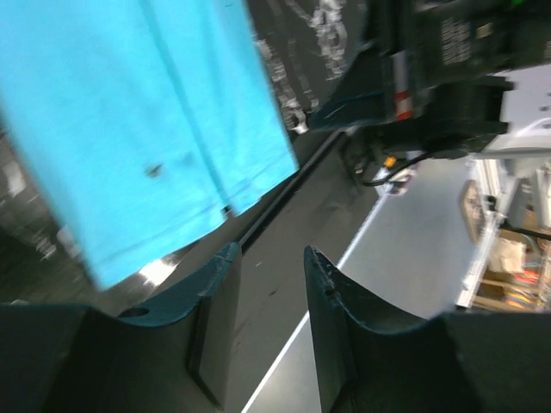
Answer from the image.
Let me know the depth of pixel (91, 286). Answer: Close to 241 mm.
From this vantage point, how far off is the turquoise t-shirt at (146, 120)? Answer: 257 mm from the camera.
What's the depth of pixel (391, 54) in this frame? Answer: About 251 mm from the camera.
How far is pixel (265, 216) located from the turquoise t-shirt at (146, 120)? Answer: About 151 mm, straight-line.
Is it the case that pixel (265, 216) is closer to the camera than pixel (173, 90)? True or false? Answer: False
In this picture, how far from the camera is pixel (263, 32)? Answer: I'd say 331 mm.
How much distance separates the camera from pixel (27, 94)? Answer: Somewhere near 207 mm.
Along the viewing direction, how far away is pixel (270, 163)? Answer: Close to 339 mm.
